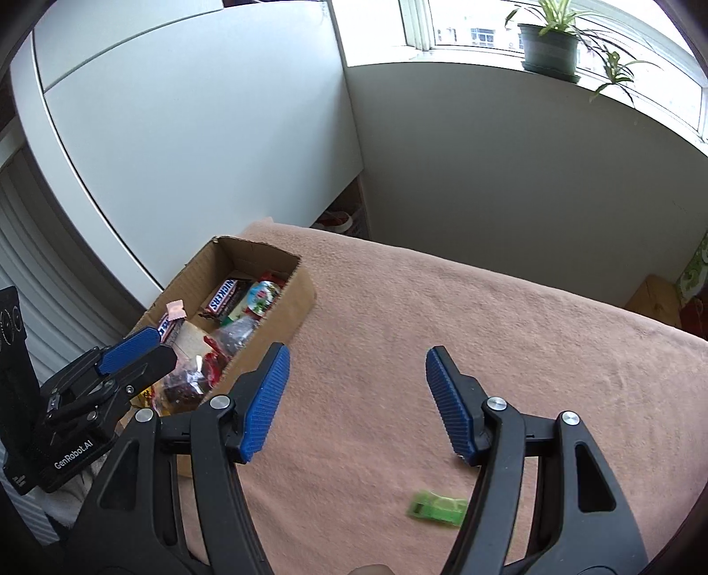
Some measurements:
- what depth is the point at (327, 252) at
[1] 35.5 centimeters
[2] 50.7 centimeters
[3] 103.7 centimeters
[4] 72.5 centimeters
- 1
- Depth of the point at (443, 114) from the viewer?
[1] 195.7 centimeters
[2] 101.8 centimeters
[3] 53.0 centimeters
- 3
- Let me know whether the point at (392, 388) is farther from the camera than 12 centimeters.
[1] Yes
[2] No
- 1
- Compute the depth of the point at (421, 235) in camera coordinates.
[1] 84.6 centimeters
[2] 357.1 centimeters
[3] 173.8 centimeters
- 1
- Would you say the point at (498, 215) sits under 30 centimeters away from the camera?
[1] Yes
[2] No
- 2
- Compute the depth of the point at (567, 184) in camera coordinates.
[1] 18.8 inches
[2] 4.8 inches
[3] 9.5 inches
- 1
